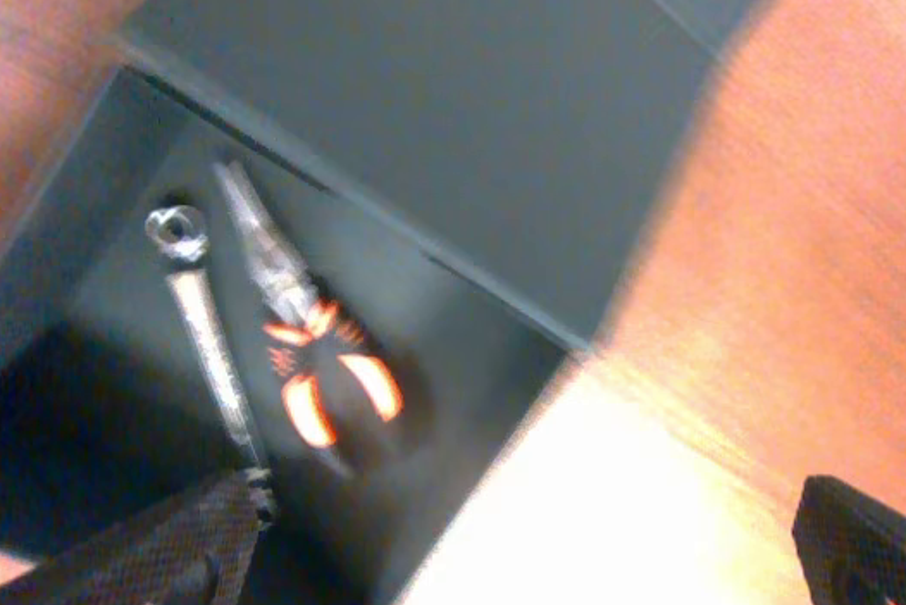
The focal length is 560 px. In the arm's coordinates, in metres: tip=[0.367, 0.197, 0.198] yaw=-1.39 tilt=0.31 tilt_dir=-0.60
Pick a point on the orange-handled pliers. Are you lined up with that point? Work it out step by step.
Orange-handled pliers: at (335, 404)
Where the gripper would land: (439, 284)
Gap right in the image ≈ -0.057 m
Gap up in the image ≈ -0.062 m
Image right, in the arm's axes = (cos(yaw), sin(yaw)) = (cos(-1.39), sin(-1.39)) = (0.180, -0.984)
Image up, in the arm's axes = (-sin(yaw), cos(yaw)) = (0.984, 0.180)
Move = gap right × image right + gap up × image up = -0.057 × (0.180, -0.984) + (-0.062) × (0.984, 0.180) = (-0.071, 0.045) m
New position = tip + move = (0.367, 0.197) + (-0.071, 0.045) = (0.296, 0.242) m
Length of the move = √((-0.071)² + 0.045²) = 0.084 m
Lined up (within 0.02 m)? 0.084 ≥ 0.02, so no
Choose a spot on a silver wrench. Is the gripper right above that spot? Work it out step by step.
Silver wrench: at (174, 223)
Where the gripper would land: (439, 284)
Gap right in the image ≈ -0.122 m
Gap up in the image ≈ 0.034 m
Image right, in the arm's axes = (cos(yaw), sin(yaw)) = (cos(-1.39), sin(-1.39)) = (0.180, -0.984)
Image up, in the arm's axes = (-sin(yaw), cos(yaw)) = (0.984, 0.180)
Move = gap right × image right + gap up × image up = -0.122 × (0.180, -0.984) + 0.034 × (0.984, 0.180) = (0.011, 0.126) m
New position = tip + move = (0.367, 0.197) + (0.011, 0.126) = (0.378, 0.323) m
Length of the move = √(0.011² + 0.126²) = 0.126 m
Lined up (within 0.02 m)? 0.126 ≥ 0.02, so no
